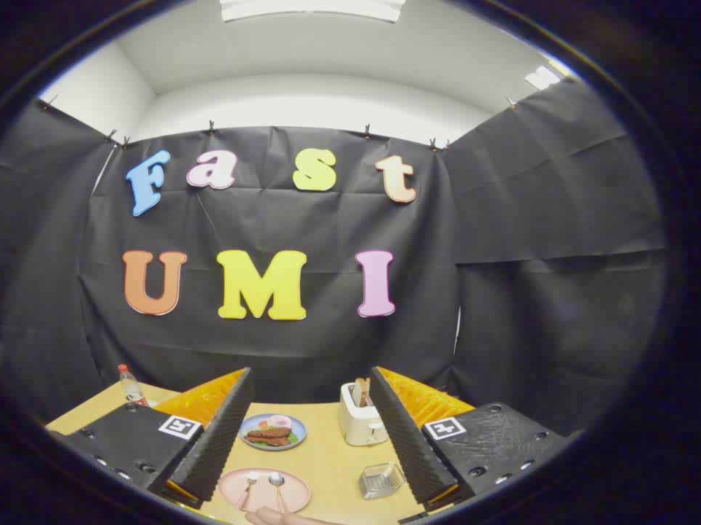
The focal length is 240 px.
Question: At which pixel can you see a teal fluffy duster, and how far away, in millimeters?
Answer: I can't find the teal fluffy duster in this picture.

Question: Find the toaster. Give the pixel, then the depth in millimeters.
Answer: x=361, y=423, 442 millimeters

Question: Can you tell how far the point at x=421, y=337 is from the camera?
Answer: 948 millimeters

